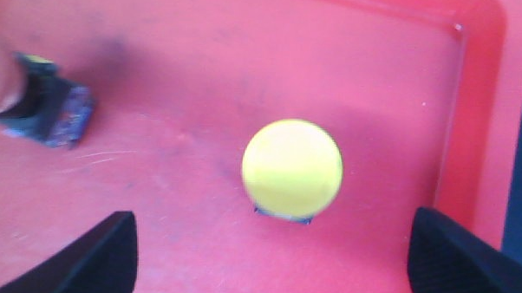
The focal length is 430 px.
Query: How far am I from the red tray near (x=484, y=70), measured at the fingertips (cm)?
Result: Roughly 17.5 cm.
